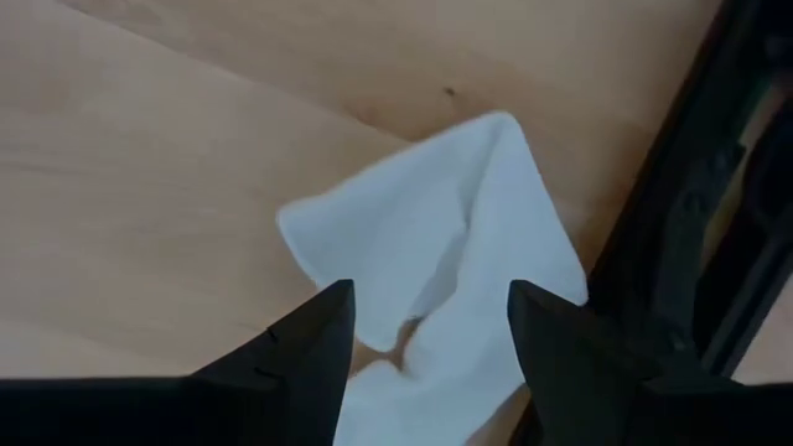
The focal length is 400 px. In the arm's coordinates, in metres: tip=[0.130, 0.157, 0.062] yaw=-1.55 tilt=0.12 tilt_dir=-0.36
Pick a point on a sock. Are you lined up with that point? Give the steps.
Sock: pixel (447, 268)
Going straight down, the gripper lands at: (422, 236)
Offset right in the picture: about 0.011 m
Offset up in the picture: about -0.014 m
Picture right, in the arm's axes = (cos(yaw), sin(yaw)) = (cos(-1.55), sin(-1.55)) = (0.021, -1.000)
Picture up, in the arm's axes = (-sin(yaw), cos(yaw)) = (1.000, 0.021)
Move = offset right * picture right + offset up * picture up = 0.011 * (0.021, -1.000) + (-0.014) * (1.000, 0.021) = (-0.014, -0.011) m
New position = tip + move = (0.130, 0.157) + (-0.014, -0.011) = (0.116, 0.146) m
Distance to move = sqrt((-0.014)^2 + (-0.011)^2) = 0.018 m
Lined up (within 0.02 m)? 0.018 < 0.02, so yes
